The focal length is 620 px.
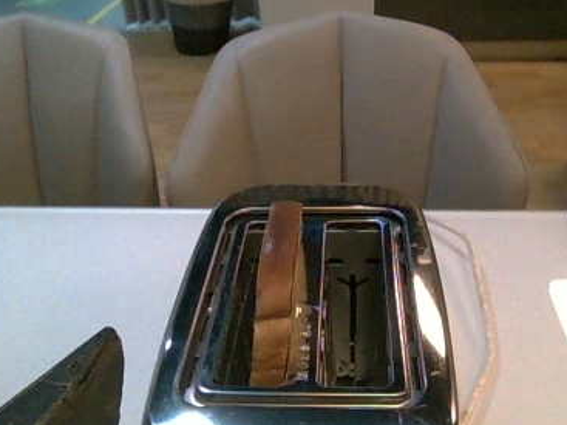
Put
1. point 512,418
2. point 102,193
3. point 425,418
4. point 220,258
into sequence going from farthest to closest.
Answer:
point 102,193
point 512,418
point 220,258
point 425,418

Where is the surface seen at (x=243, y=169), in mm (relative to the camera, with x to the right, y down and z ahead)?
(-58, -64, 915)

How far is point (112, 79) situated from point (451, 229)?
21.85 inches

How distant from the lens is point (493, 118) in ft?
2.79

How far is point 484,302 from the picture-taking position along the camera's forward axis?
2.032 feet

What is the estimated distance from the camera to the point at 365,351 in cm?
36.2

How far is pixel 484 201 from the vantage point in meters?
0.85

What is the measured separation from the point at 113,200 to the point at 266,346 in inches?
27.57

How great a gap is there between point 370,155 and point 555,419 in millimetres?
516

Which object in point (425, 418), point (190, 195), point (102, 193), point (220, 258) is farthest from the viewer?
point (102, 193)

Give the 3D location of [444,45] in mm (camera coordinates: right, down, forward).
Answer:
(235, -244, 886)

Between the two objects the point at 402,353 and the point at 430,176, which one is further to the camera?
the point at 430,176

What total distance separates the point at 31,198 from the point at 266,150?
421 mm

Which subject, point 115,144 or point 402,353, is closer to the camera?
point 402,353

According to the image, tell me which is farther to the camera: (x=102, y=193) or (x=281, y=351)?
(x=102, y=193)

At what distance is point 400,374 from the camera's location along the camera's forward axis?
1.002ft

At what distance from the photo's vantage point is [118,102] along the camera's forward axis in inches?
36.92

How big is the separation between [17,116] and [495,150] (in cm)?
74.6

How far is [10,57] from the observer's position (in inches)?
39.45

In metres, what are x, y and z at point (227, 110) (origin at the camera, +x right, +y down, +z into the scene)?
(-0.079, -0.147, 0.893)

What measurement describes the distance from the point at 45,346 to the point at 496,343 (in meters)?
0.43

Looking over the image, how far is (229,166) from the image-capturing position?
2.942 ft

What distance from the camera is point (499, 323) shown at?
0.60 m
